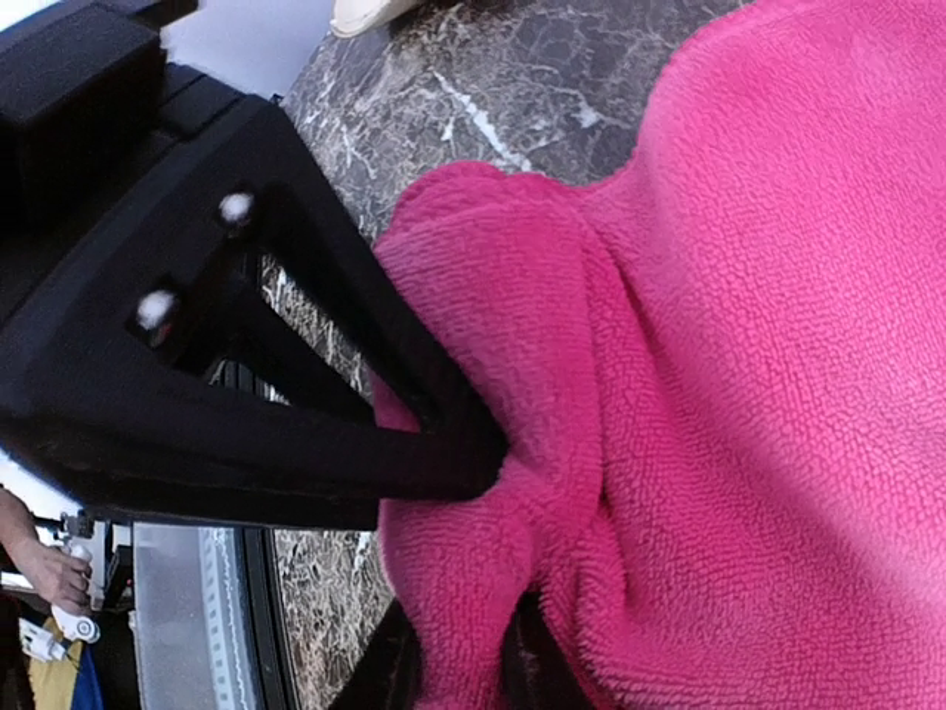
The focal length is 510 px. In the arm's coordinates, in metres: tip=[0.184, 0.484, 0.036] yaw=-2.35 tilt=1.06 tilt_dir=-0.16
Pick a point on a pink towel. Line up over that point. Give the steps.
Pink towel: pixel (701, 336)
Going straight down, the gripper lands at: (508, 605)
Gap right in the picture ≈ 0.051 m
Gap up in the picture ≈ 0.046 m
Picture right, in the arm's axes = (cos(yaw), sin(yaw)) = (cos(-2.35), sin(-2.35)) = (-0.703, -0.711)
Picture up, in the arm's axes = (-sin(yaw), cos(yaw)) = (0.711, -0.703)
Move = gap right × picture right + gap up × picture up = 0.051 × (-0.703, -0.711) + 0.046 × (0.711, -0.703) = (-0.003, -0.069) m
New position = tip + move = (0.184, 0.484) + (-0.003, -0.069) = (0.181, 0.415) m
Length of the move = √((-0.003)² + (-0.069)²) = 0.069 m
Lined up to begin with (within 0.02 m)? 0.069 ≥ 0.02, so no
